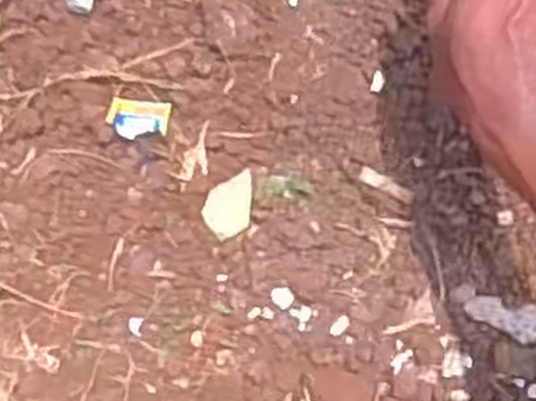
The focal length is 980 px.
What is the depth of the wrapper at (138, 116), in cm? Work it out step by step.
Edge pixels: (105, 118), (169, 118)
Actual size ≈ 4.0 cm
Apparent size = 169 − 105 = 64 px
Depth = focal length × actual size / apparent size = 980 × 4.0 / 64 = 61.2 cm
